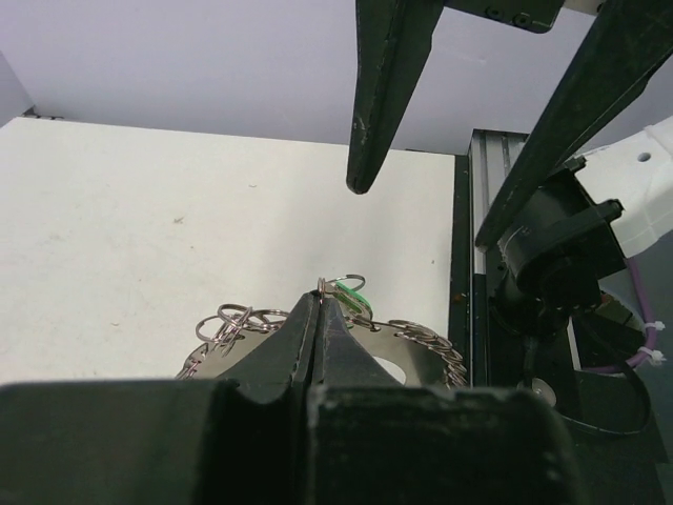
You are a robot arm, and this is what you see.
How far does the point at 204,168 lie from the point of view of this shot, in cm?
Depth: 55.5 cm.
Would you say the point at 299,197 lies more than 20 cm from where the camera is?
yes
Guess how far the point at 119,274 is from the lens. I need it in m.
0.439 m from the camera.
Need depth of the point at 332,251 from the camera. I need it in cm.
About 44.9 cm.
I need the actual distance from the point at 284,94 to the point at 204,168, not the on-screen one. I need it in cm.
That's roughly 16.0 cm.
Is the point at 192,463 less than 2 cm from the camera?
no
